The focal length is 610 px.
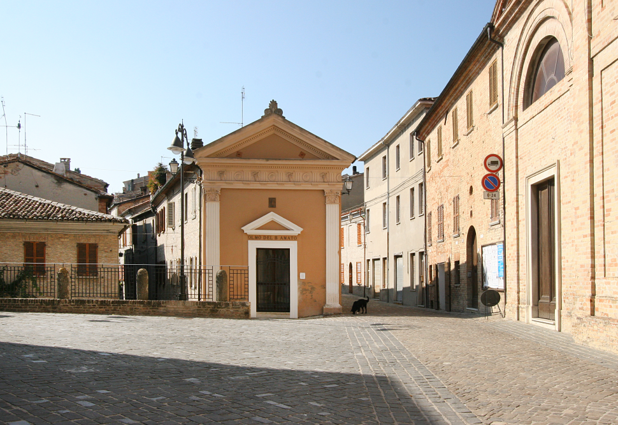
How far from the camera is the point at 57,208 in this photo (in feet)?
85.6

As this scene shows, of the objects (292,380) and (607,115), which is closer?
(292,380)

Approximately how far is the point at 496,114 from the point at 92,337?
40.7 feet

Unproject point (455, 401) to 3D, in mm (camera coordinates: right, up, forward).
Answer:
(1575, -2026, 6516)

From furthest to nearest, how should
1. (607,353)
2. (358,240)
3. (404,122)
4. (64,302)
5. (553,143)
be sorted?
1. (358,240)
2. (404,122)
3. (64,302)
4. (553,143)
5. (607,353)

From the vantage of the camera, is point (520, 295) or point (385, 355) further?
point (520, 295)

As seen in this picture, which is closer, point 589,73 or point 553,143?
point 589,73

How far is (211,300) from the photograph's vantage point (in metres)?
19.1

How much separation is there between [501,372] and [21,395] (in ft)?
19.3

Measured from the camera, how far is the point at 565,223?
40.9 ft

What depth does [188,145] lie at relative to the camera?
20250mm

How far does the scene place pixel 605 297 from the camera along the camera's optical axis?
33.5ft

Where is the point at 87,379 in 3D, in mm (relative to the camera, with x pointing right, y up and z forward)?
(-2664, -2005, 7309)

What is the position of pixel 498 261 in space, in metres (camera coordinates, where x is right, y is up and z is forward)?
(5.41, -1.39, 17.33)

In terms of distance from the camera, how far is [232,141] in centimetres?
2039

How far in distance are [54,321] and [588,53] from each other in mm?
13027

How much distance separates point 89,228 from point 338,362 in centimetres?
1913

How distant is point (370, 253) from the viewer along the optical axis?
39.8 metres

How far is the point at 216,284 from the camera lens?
18.5 meters

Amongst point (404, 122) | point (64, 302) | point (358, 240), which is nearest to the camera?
point (64, 302)

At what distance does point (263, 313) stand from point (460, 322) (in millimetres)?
6812

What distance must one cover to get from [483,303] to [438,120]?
11.3 meters

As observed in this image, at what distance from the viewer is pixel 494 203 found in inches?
699
